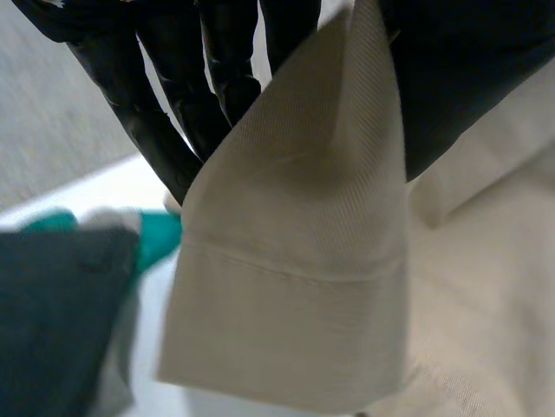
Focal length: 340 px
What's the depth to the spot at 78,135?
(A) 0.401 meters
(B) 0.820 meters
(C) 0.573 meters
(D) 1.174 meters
C
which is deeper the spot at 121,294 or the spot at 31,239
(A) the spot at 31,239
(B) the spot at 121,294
A
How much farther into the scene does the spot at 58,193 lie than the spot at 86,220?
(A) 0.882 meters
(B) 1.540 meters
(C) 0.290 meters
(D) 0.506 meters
C
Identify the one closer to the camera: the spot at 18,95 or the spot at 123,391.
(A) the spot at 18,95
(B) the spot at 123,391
B
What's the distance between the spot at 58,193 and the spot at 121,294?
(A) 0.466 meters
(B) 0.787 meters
A
